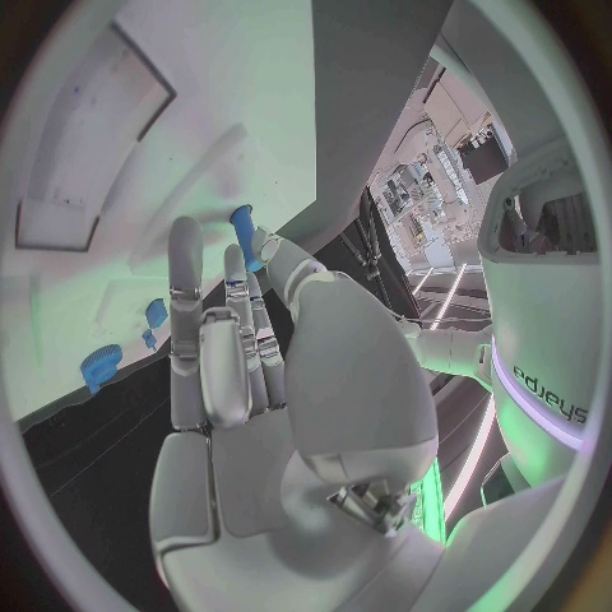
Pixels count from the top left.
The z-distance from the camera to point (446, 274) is 3227 mm.
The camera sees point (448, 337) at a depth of 341 mm.
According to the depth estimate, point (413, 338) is 400 mm from the camera.
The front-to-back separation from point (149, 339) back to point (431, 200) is 2180 mm.
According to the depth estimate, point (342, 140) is 144 mm from the camera.
